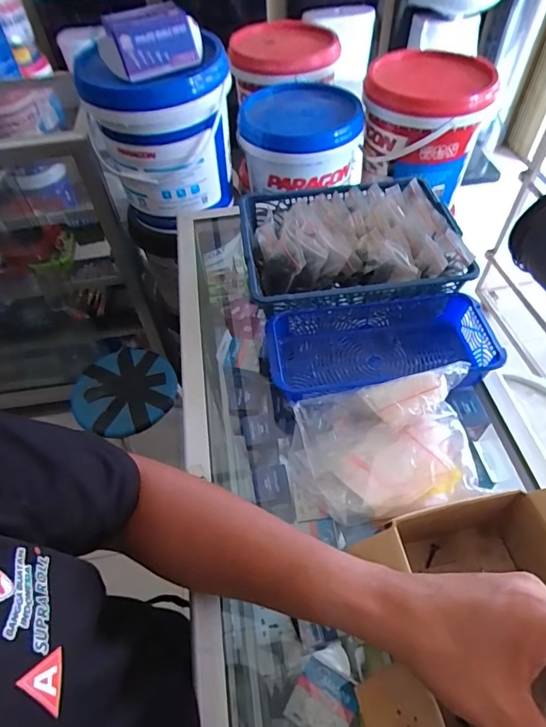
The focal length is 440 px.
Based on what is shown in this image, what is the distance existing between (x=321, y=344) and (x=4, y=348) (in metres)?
1.498

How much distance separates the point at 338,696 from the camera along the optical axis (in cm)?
45.5

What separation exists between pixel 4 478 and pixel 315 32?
1.450 metres

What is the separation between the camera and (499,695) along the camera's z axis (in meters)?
0.231

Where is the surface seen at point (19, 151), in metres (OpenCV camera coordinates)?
(-0.636, -0.533, 1.101)

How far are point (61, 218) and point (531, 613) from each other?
1331mm

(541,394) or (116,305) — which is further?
(116,305)

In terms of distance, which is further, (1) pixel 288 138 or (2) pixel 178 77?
(1) pixel 288 138

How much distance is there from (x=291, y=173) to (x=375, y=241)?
53.8 cm

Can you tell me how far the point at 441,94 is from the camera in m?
1.122

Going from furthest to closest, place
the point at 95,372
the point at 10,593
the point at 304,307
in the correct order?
the point at 95,372, the point at 304,307, the point at 10,593

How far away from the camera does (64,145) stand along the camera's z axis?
3.385 feet

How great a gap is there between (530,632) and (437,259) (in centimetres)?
44.7

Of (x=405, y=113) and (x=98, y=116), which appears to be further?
(x=405, y=113)

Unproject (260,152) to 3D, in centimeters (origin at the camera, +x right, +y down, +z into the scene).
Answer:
(-3.0, -49.1, 102.2)

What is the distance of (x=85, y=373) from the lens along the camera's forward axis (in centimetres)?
139.8

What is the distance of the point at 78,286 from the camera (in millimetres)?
1421

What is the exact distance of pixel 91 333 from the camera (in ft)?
5.333

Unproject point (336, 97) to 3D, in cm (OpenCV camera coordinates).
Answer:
(16.5, -69.0, 113.9)

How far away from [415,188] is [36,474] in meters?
0.620

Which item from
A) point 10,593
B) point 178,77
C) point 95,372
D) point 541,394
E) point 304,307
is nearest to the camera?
point 10,593

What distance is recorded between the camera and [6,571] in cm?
23.3

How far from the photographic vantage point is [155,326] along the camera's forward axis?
156.1cm
